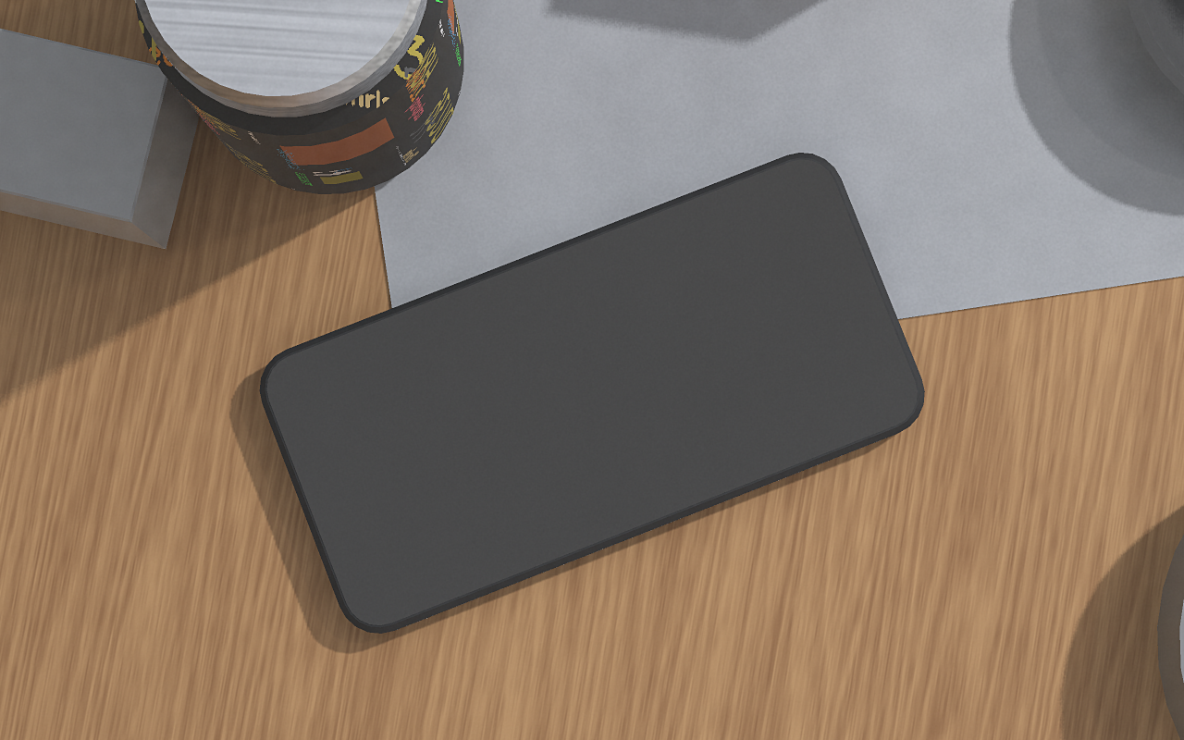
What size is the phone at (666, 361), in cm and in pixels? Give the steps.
Physical size ≈ 15.2 cm
Edge pixels: (301, 505), (880, 278)
Size in pixels = √((880 - 301)² + (505 - 278)²) = 622 px
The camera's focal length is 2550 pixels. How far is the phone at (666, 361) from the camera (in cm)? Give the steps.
Depth = focal length · physical size / size in pixels = 2550 · 15.2 / 622 = 62.3 cm
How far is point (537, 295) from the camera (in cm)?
62.3
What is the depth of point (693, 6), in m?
0.64
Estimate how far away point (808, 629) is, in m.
0.62
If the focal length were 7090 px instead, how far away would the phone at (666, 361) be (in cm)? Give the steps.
Depth = focal length · physical size / size in pixels = 7090 · 15.2 / 622 = 173.3 cm
